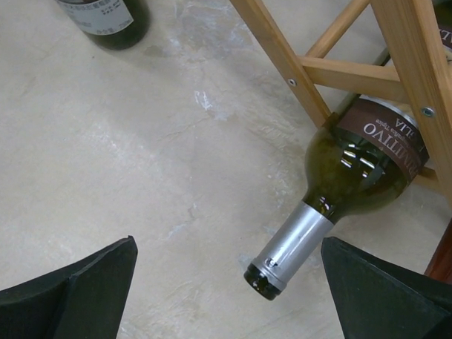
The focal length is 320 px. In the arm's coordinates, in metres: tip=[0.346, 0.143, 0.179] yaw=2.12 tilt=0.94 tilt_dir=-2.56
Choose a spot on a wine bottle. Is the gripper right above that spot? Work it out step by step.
Wine bottle: at (366, 151)
Spot straight below the gripper: (236, 237)
Gap right in the image ≈ 0.086 m
Gap up in the image ≈ 0.055 m
Image right, in the arm's axes = (cos(yaw), sin(yaw)) = (cos(2.12), sin(2.12)) = (-0.522, 0.853)
Image up, in the arm's axes = (-sin(yaw), cos(yaw)) = (-0.853, -0.522)
Move = gap right * image right + gap up * image up = 0.086 * (-0.522, 0.853) + 0.055 * (-0.853, -0.522) = (-0.092, 0.045) m
Target = tip + move = (0.346, 0.143) + (-0.092, 0.045) = (0.254, 0.188) m
Length of the move = sqrt((-0.092)^2 + 0.045^2) = 0.102 m
Lined up (within 0.02 m)? 0.102 >= 0.02, so no
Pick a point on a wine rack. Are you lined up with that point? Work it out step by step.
Wine rack: at (432, 84)
Spot straight below the gripper: (236, 237)
Gap right in the image ≈ 0.094 m
Gap up in the image ≈ 0.071 m
Image right, in the arm's axes = (cos(yaw), sin(yaw)) = (cos(2.12), sin(2.12)) = (-0.522, 0.853)
Image up, in the arm's axes = (-sin(yaw), cos(yaw)) = (-0.853, -0.522)
Move = gap right * image right + gap up * image up = 0.094 * (-0.522, 0.853) + 0.071 * (-0.853, -0.522) = (-0.110, 0.043) m
Target = tip + move = (0.346, 0.143) + (-0.110, 0.043) = (0.236, 0.186) m
Length of the move = sqrt((-0.110)^2 + 0.043^2) = 0.118 m
Lined up (within 0.02 m)? 0.118 >= 0.02, so no
